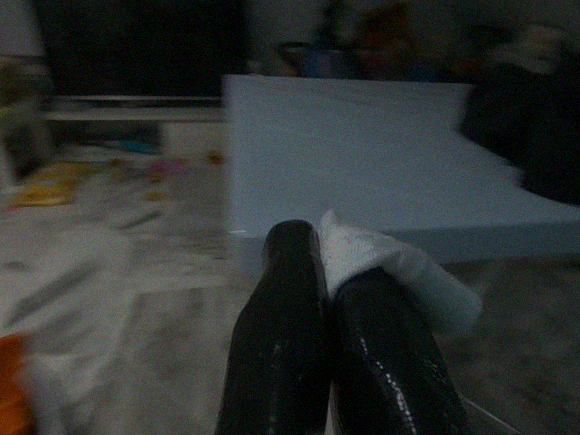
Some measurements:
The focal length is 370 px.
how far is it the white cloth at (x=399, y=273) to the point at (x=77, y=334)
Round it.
121 cm
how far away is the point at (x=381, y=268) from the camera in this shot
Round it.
7 cm
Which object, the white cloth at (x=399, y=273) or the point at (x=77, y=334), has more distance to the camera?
The point at (x=77, y=334)
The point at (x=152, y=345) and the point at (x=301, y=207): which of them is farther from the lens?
The point at (x=152, y=345)
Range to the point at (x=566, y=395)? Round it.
98 cm
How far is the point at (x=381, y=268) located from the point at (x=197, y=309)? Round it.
117 cm
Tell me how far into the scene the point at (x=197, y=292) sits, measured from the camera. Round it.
122 cm
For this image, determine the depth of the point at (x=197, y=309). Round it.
116 cm
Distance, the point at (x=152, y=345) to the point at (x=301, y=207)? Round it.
90 cm
